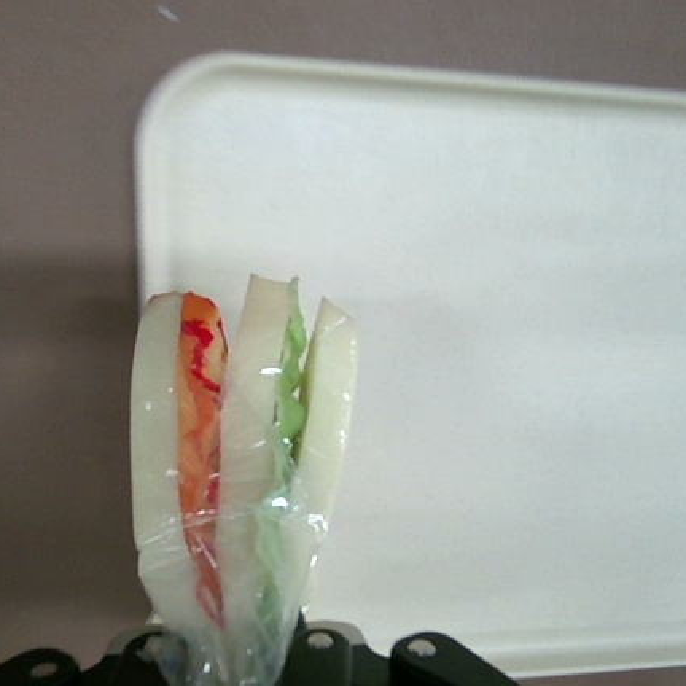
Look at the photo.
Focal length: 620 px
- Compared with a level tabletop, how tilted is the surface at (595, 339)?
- Approx. 1°.
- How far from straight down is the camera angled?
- Approx. 15°.
